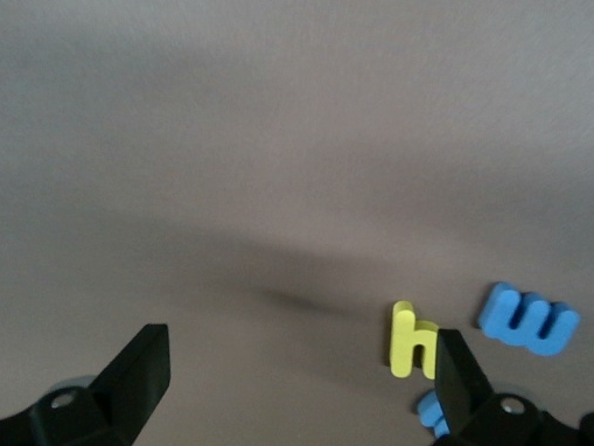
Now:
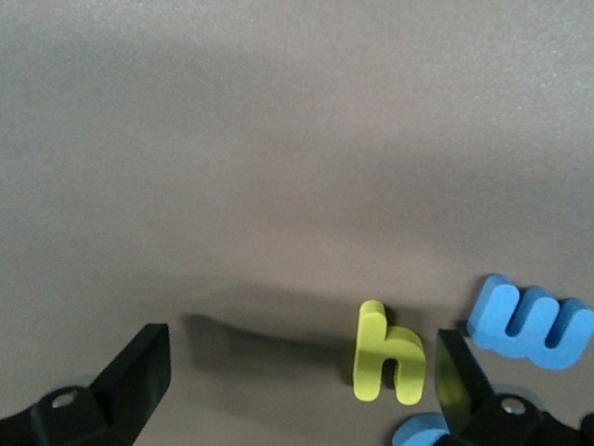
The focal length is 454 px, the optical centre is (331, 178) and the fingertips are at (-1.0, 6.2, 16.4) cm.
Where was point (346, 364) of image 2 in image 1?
[382, 344]
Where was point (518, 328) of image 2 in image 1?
[518, 323]
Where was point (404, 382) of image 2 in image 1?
[429, 361]
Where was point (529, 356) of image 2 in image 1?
[526, 344]
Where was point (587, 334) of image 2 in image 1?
[571, 329]
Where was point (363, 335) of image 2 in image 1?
[397, 326]
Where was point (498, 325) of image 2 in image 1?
[503, 320]
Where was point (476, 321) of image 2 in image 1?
[485, 318]
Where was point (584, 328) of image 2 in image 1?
[569, 325]
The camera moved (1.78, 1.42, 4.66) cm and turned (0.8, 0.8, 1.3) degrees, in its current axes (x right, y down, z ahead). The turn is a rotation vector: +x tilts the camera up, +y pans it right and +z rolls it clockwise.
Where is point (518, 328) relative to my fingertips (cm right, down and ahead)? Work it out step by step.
Match in image 1: (518, 323)
Lens distortion: small
Without the rotation = (518, 323) rotated by (-0.8, -0.8, -1.3) degrees = (515, 325)
Disparity in x = 515 - 518 = -3 px, too small to triangulate
Depth ≈ 14.7 cm
Right of the camera = (x - centre x) · depth / focal length = (518 - 331) · 14.7 / 454 = 6.1 cm
Down from the camera = (y - centre y) · depth / focal length = (328 - 178) · 14.7 / 454 = 4.9 cm
From the fingertips = (right, down, depth) - fingertips = (6.1, 4.9, 14.7) - (-1.0, 6.2, 16.4) = (7.1, -1.3, -1.7) cm
Is that point where the fingertips would close? no
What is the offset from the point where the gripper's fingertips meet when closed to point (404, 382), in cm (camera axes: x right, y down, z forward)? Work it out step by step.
Match in image 1: (429, 361)
Lens distortion: small
Without the rotation = (429, 361) rotated by (-0.8, -0.8, -1.3) degrees = (427, 366)
Disparity in x = 427 - 404 = 23 px
Pixels from centre = 427 - 331 = 96 px
Depth = (focal length · move right - pixels from centre · move ahead) / disparity = (454 · 1.78 - 96 · 4.66) / 23 = (808.12 - 447.36) / 23 = 360.76 / 23 = 15.7 cm
Right of the camera = (x - centre x) · depth / focal length = (404 - 331) · 15.7 / 454 = 2.5 cm
Down from the camera = (y - centre y) · depth / focal length = (382 - 178) · 15.7 / 454 = 7.1 cm
From the fingertips = (right, down, depth) - fingertips = (2.5, 7.1, 15.7) - (-1.0, 6.2, 16.4) = (3.5, 0.9, -0.7) cm
Is that point where the fingertips would close? maybe
